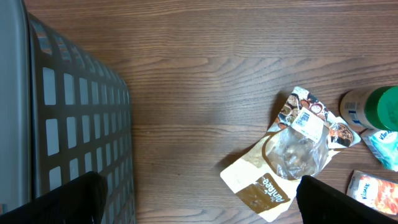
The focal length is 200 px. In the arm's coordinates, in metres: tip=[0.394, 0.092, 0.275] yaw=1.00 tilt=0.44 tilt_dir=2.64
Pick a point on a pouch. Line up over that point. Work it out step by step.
Pouch: at (292, 154)
Where the gripper would land: (204, 128)
Gap right in the picture ≈ 0.148 m
Gap up in the picture ≈ -0.039 m
Picture right, in the arm's axes = (cos(yaw), sin(yaw)) = (cos(1.00), sin(1.00)) = (0.540, 0.841)
Picture up, in the arm's axes = (-sin(yaw), cos(yaw)) = (-0.841, 0.540)
Move = gap right · picture right + gap up · picture up = 0.148 · (0.540, 0.841) + (-0.039) · (-0.841, 0.540) = (0.113, 0.103) m
New position = tip + move = (0.394, 0.092) + (0.113, 0.103) = (0.507, 0.195) m
Distance to move = √(0.113² + 0.103²) = 0.153 m
Lined up already (within 0.02 m)? 0.153 ≥ 0.02, so no
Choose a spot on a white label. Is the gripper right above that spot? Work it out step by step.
White label: at (309, 121)
Where the gripper would land: (204, 128)
Gap right in the picture ≈ 0.167 m
Gap up in the picture ≈ 0.017 m
Picture right, in the arm's axes = (cos(yaw), sin(yaw)) = (cos(1.00), sin(1.00)) = (0.540, 0.841)
Picture up, in the arm's axes = (-sin(yaw), cos(yaw)) = (-0.841, 0.540)
Move = gap right · picture right + gap up · picture up = 0.167 · (0.540, 0.841) + 0.017 · (-0.841, 0.540) = (0.076, 0.150) m
New position = tip + move = (0.394, 0.092) + (0.076, 0.150) = (0.470, 0.242) m
Distance to move = √(0.076² + 0.150²) = 0.168 m
Lined up (within 0.02 m)? 0.168 ≥ 0.02, so no
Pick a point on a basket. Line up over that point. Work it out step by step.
Basket: at (73, 124)
Where the gripper would land: (204, 128)
Gap right in the picture ≈ -0.104 m
Gap up in the picture ≈ 0.022 m
Picture right, in the arm's axes = (cos(yaw), sin(yaw)) = (cos(1.00), sin(1.00)) = (0.540, 0.841)
Picture up, in the arm's axes = (-sin(yaw), cos(yaw)) = (-0.841, 0.540)
Move = gap right · picture right + gap up · picture up = -0.104 · (0.540, 0.841) + 0.022 · (-0.841, 0.540) = (-0.075, -0.076) m
New position = tip + move = (0.394, 0.092) + (-0.075, -0.076) = (0.319, 0.016) m
Distance to move = √((-0.075)² + (-0.076)²) = 0.107 m
Lined up already (within 0.02 m)? 0.107 ≥ 0.02, so no
